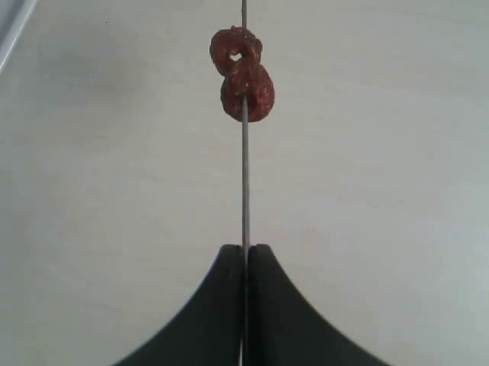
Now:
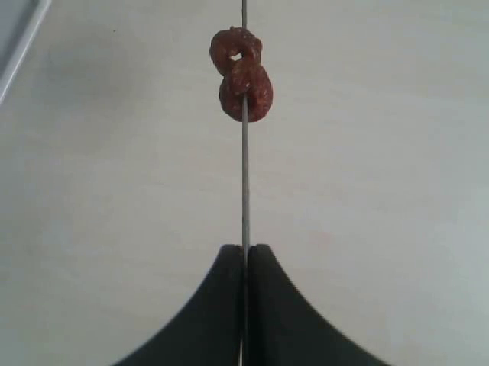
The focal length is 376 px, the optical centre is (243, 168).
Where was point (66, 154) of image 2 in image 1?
[58, 149]
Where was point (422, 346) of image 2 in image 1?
[416, 344]
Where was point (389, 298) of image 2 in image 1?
[384, 296]
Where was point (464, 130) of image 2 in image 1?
[461, 130]
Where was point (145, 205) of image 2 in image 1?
[140, 202]
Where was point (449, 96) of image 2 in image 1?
[446, 95]
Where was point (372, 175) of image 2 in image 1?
[369, 174]
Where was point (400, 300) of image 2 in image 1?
[395, 299]
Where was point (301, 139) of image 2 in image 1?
[298, 137]
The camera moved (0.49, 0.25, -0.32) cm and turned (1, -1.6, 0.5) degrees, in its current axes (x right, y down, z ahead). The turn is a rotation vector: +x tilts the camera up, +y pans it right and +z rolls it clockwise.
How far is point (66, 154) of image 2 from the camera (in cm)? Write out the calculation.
Match in image 1: (58, 149)
Lens distortion: small
With the camera's turn undone = (58, 149) rotated by (-1, 1.6, -0.5) degrees = (71, 157)
Shift in x = 71 - 66 = 5 px, too small to triangulate
Depth by eye: about 25.3 cm
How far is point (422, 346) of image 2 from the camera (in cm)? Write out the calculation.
Match in image 1: (416, 344)
Lens distortion: small
With the camera's turn undone = (416, 344) rotated by (-1, 1.6, -0.5) degrees = (432, 353)
Shift in x = 432 - 422 = 10 px
Pixels from centre = 432 - 243 = 189 px
Depth = (focal length * move right - pixels from centre * move ahead) / shift = (376 * 0.49 - 189 * (-0.32)) / 10 = (184.24 - (-60.48)) / 10 = 244.72 / 10 = 24.5 cm
